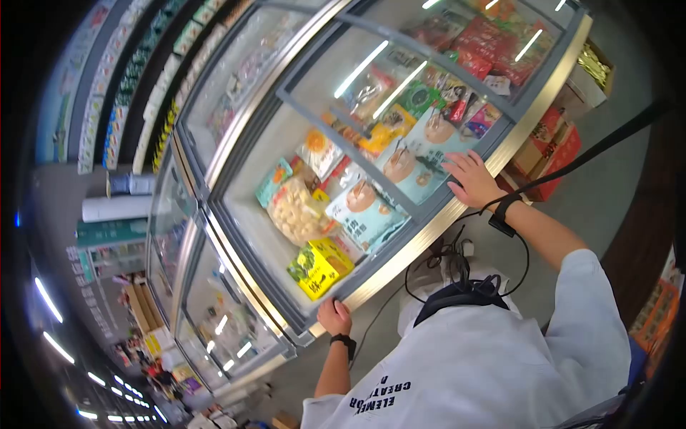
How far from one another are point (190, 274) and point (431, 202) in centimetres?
134.3

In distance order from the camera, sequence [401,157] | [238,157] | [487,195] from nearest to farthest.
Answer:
[487,195] → [401,157] → [238,157]

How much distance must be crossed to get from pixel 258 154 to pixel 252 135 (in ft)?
0.343

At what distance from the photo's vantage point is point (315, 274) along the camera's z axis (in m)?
0.783

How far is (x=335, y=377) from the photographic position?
437 mm

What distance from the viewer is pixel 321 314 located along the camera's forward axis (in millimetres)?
614

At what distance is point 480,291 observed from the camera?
0.380m

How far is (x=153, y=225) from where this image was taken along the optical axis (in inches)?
52.38

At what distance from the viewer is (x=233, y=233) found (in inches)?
31.50

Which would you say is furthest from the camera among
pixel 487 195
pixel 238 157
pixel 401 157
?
pixel 238 157

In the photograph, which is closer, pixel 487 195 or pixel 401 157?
pixel 487 195

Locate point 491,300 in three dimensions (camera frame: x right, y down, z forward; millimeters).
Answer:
(288, 171, 376)

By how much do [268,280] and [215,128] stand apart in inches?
41.22

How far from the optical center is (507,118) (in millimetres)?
416

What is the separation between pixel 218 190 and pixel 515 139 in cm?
107.1

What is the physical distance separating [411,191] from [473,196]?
0.842 feet

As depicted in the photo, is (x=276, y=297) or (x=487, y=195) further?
(x=276, y=297)

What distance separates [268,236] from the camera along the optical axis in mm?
872

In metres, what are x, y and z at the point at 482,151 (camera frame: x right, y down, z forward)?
(0.309, -0.164, 0.450)

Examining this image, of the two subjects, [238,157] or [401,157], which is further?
[238,157]

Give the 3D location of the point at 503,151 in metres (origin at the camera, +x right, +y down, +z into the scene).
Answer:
(0.358, -0.162, 0.422)

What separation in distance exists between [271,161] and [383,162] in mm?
506

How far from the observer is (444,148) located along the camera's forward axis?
0.706 meters
